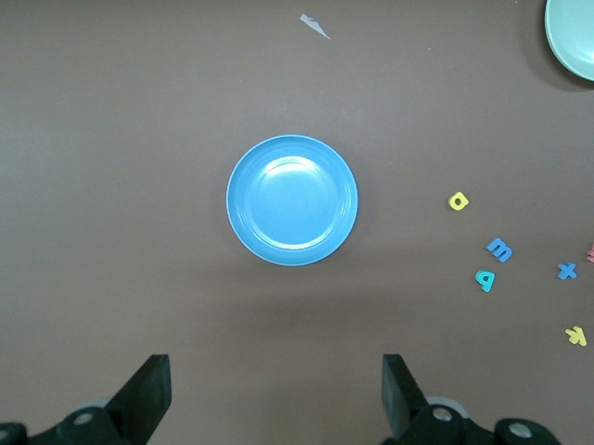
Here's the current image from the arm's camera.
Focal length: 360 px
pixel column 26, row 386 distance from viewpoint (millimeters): 616
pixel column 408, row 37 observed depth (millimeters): 530
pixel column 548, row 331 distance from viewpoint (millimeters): 581
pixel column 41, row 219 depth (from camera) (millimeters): 579
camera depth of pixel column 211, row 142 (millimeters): 556
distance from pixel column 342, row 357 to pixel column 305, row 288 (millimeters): 132
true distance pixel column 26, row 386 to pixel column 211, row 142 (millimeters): 530
